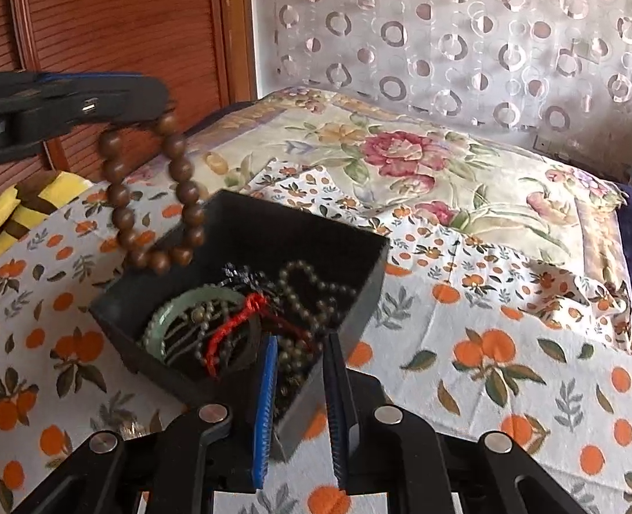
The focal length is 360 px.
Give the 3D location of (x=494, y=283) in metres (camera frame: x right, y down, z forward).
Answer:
(0.330, 0.048, 0.603)

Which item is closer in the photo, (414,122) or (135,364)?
(135,364)

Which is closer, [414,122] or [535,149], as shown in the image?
[414,122]

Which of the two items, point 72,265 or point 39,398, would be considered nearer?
point 39,398

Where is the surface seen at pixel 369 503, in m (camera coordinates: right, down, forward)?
(0.028, 0.122, 0.145)

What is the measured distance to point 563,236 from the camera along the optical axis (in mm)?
728

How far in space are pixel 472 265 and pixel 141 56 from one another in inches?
40.11

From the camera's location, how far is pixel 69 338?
8.45 inches

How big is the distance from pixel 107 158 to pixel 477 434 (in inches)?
9.13

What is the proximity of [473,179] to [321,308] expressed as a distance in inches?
33.11

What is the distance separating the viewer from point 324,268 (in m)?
0.240

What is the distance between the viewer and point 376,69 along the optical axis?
180.6cm

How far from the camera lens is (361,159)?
982mm

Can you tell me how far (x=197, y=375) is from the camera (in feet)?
0.627

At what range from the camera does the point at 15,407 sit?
16.6 centimetres

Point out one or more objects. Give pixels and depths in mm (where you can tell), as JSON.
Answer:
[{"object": "bracelet", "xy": [193, 212]}, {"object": "green jade bangle", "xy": [186, 301]}, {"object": "red cord", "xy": [244, 316]}, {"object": "black open box", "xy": [256, 226], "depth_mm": 246}, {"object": "orange-print cloth", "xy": [505, 388], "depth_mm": 188}]

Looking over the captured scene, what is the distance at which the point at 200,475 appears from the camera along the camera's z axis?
0.058 m

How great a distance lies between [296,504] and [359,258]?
5.71 inches
